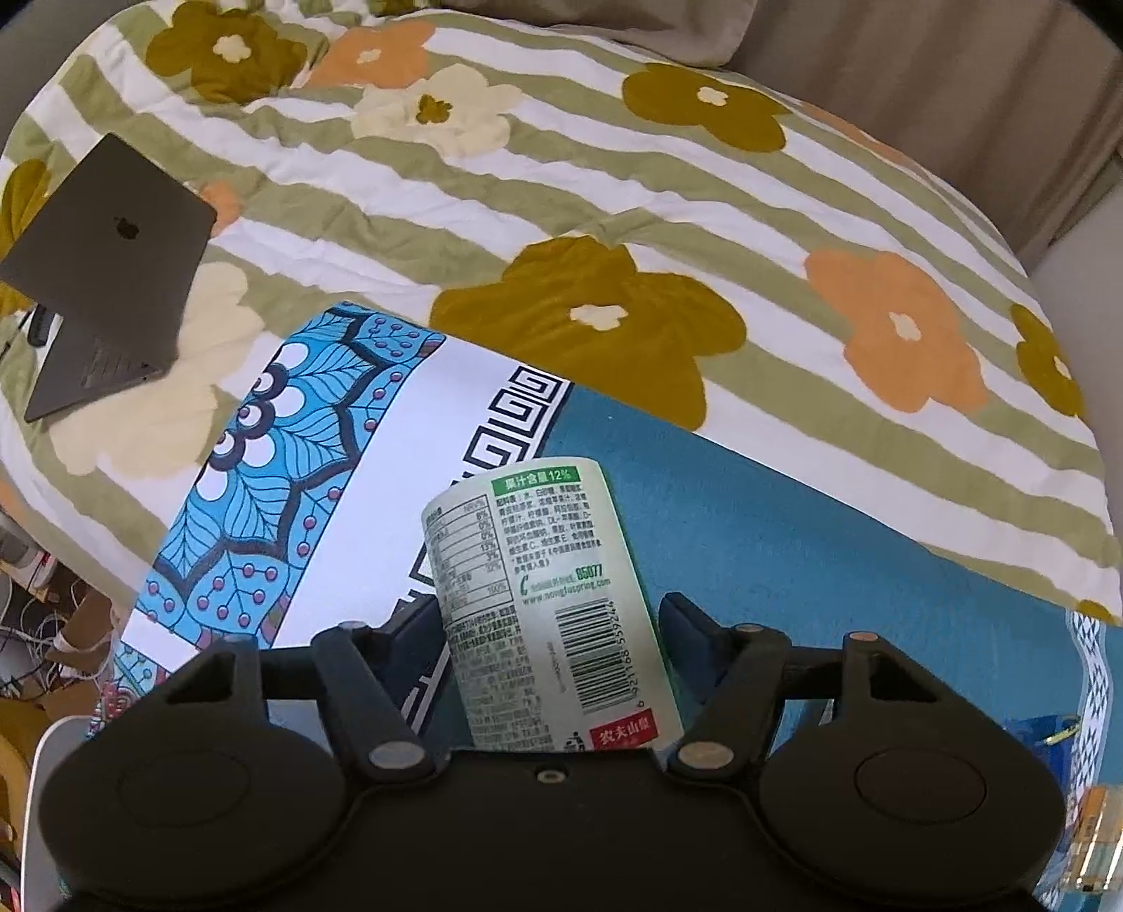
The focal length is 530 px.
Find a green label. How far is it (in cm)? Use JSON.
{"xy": [563, 473], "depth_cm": 13.6}
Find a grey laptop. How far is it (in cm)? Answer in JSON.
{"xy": [134, 267], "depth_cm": 36.7}
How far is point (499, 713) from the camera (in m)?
0.12
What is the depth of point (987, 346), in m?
0.53
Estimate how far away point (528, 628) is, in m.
0.12
